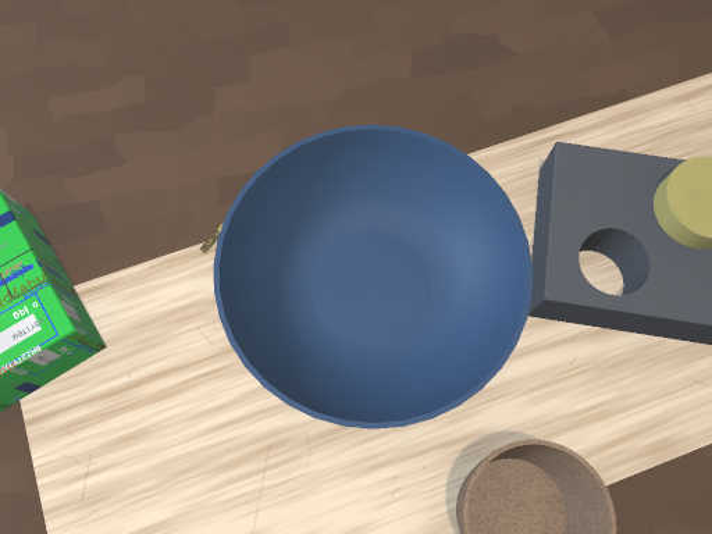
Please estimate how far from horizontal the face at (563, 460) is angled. about 85°
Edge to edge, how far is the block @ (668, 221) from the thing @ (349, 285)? about 1.1 cm
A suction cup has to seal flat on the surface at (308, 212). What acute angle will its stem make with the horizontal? about 51°
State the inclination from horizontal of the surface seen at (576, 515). about 84°
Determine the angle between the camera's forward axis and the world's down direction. about 18°
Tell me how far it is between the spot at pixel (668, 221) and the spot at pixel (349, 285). about 17.9 cm
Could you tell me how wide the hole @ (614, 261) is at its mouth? about 3.8 cm
